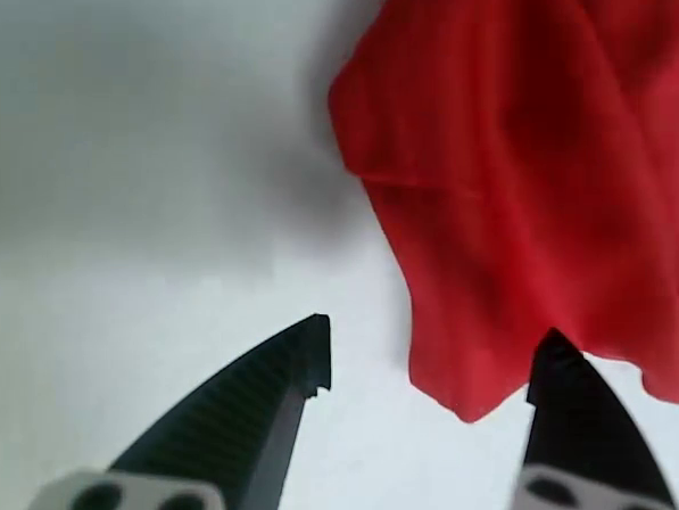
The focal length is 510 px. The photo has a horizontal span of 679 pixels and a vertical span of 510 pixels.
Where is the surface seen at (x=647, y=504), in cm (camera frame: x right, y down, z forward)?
(4.4, 3.5, 7.1)

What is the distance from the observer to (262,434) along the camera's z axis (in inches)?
3.58

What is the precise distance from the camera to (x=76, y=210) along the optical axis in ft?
0.426

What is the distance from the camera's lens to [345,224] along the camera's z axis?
13.9cm

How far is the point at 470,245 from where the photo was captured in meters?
0.144

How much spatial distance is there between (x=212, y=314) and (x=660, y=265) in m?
0.132

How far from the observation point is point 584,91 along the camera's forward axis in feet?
0.441

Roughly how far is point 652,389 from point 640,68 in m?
0.101

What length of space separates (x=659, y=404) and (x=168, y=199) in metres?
0.168

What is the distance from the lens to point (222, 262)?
0.138 metres

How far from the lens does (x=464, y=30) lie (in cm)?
12.7

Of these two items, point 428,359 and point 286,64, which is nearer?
point 286,64

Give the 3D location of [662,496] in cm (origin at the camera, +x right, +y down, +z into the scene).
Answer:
(4.7, 3.5, 7.3)

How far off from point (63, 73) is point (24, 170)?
2.5 centimetres

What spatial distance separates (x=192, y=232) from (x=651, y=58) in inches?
5.08

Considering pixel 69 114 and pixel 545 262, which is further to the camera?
pixel 545 262

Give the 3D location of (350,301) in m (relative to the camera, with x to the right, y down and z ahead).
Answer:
(0.003, 0.013, 0.146)

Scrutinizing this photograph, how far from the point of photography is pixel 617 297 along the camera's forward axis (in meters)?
0.155

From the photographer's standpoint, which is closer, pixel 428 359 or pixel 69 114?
pixel 69 114

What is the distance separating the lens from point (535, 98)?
0.447 feet

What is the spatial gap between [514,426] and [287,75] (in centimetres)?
12.8
